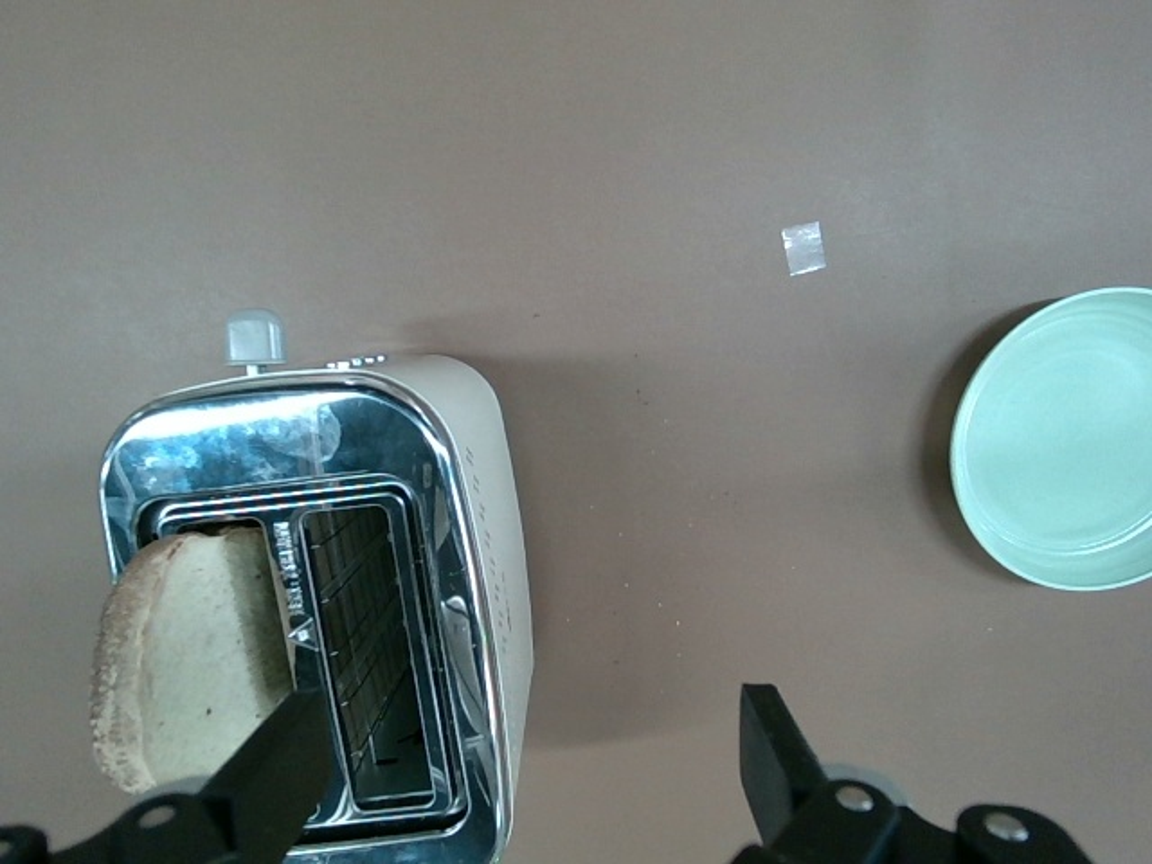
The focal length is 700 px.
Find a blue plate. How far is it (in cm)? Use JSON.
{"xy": [1053, 418], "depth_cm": 46.0}
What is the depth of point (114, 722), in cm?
23.6
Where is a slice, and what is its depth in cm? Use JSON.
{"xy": [193, 666], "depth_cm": 26.3}
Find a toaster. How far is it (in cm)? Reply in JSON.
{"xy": [369, 463], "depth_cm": 27.7}
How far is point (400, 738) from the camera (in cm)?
35.3
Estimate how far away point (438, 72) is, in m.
0.42
